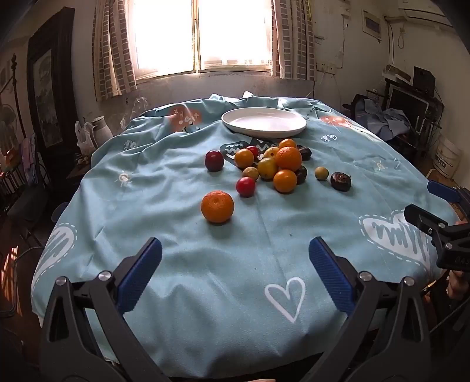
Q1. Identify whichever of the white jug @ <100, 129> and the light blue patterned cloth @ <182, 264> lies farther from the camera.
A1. the white jug

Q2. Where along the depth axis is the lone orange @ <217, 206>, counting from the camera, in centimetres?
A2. approximately 23.1cm

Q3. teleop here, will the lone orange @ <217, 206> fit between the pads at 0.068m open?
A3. yes

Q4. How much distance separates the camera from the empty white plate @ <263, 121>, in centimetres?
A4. approximately 55.5cm

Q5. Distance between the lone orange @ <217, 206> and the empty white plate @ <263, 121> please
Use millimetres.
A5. approximately 418mm

